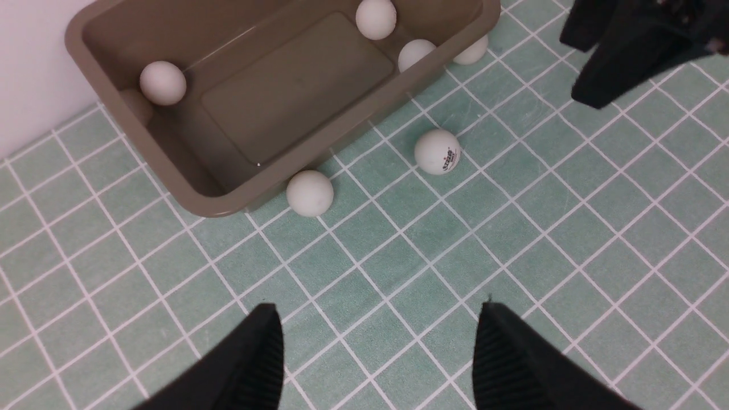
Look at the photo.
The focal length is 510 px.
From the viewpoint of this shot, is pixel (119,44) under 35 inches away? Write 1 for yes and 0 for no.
1
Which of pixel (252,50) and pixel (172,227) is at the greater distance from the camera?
pixel (252,50)
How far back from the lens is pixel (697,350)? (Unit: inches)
16.1
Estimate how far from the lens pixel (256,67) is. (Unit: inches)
20.1
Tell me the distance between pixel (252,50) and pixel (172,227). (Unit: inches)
7.7
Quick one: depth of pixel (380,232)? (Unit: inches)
17.6
